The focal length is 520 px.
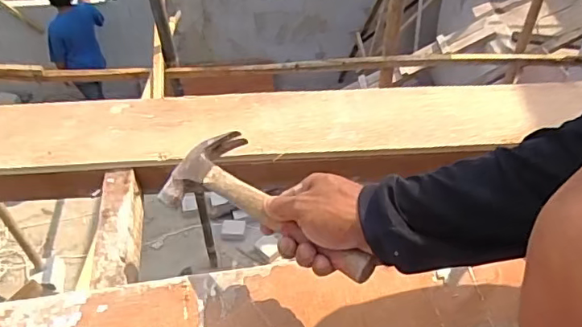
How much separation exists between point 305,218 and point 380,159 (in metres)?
0.295

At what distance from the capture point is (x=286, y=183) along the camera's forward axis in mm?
700

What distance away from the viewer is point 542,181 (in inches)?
13.63

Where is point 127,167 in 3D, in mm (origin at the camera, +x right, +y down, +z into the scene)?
(-208, 6, 678)

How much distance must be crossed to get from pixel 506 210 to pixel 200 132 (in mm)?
452

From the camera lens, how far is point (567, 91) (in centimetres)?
75.5

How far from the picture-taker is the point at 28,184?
692 millimetres

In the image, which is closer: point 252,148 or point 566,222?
point 566,222

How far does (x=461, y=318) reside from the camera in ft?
1.693

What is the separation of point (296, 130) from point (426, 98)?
19.6 centimetres

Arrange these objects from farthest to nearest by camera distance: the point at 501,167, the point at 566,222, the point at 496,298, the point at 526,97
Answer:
the point at 526,97 → the point at 496,298 → the point at 501,167 → the point at 566,222

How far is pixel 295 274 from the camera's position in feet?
1.806

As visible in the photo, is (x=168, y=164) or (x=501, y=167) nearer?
(x=501, y=167)

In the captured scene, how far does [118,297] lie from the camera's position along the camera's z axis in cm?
54.1

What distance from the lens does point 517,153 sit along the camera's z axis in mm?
363

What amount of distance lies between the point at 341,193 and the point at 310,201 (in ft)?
0.088

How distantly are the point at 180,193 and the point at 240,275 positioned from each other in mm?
108

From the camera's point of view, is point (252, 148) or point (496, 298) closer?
point (496, 298)

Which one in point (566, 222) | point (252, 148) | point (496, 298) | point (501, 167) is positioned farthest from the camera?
point (252, 148)

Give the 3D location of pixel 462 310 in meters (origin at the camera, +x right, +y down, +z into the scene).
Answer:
(0.176, 0.151, 0.522)

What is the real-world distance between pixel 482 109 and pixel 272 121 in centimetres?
29.5

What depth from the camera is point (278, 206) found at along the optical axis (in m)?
0.458

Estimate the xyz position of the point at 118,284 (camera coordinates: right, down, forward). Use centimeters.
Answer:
(-18.7, 13.2, 57.2)
